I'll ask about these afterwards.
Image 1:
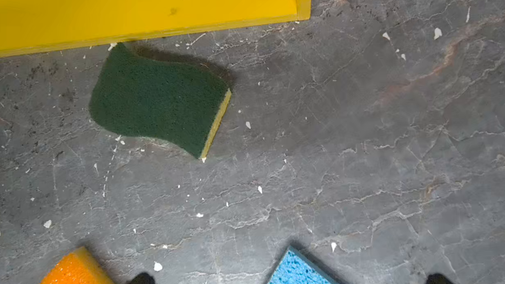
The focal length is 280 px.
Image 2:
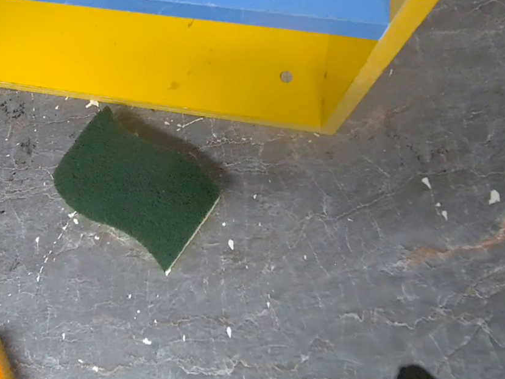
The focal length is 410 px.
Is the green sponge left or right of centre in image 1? Left.
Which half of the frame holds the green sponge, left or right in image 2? Left.
